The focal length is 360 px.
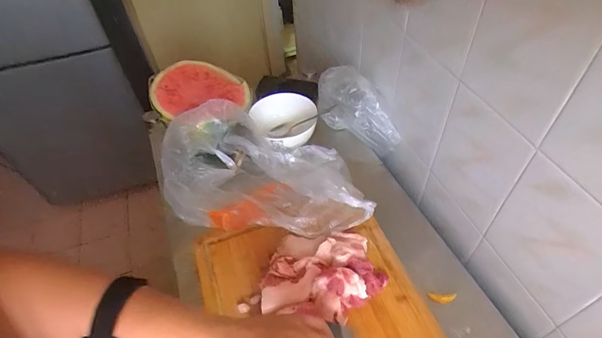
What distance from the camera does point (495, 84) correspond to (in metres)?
0.477

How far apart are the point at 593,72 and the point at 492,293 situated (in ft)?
1.267

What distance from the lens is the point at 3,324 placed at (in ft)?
0.934

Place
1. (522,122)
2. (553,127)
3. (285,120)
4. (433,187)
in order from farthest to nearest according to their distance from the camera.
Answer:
(285,120), (433,187), (522,122), (553,127)

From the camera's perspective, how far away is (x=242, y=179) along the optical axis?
70.0cm

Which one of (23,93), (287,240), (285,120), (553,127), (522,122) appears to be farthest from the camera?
(23,93)

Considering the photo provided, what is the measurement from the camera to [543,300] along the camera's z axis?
0.499 meters

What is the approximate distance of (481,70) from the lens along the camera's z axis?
0.488m

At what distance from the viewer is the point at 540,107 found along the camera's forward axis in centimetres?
41.7

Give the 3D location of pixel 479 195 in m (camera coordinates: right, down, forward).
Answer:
(0.281, 0.042, 0.573)

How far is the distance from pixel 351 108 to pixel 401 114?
9.7cm

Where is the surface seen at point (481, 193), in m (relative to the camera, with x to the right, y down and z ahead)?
(0.281, 0.038, 0.567)

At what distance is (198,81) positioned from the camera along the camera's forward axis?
722mm

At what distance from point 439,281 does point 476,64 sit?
32.3cm

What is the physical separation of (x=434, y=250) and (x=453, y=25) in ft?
1.120

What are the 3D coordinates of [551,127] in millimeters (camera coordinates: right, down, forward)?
(278, -47, 404)

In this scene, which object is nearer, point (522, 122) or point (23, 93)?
point (522, 122)

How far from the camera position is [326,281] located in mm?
497

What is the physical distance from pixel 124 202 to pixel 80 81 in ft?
1.634

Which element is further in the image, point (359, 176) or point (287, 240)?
point (359, 176)

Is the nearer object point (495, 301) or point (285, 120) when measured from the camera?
point (495, 301)

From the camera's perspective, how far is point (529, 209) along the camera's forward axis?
1.543ft

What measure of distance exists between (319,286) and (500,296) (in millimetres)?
310
